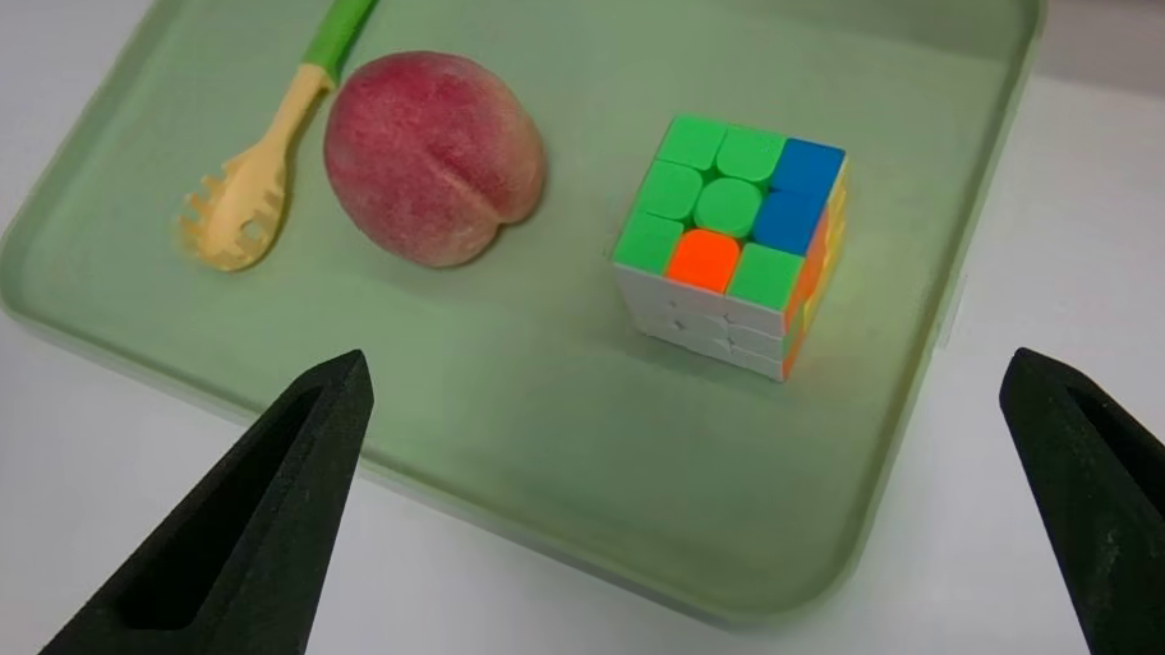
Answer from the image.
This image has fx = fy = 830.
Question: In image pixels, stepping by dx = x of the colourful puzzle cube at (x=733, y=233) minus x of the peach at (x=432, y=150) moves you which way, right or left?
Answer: right

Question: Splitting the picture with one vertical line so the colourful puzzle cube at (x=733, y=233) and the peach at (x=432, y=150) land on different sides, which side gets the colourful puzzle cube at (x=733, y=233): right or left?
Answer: right

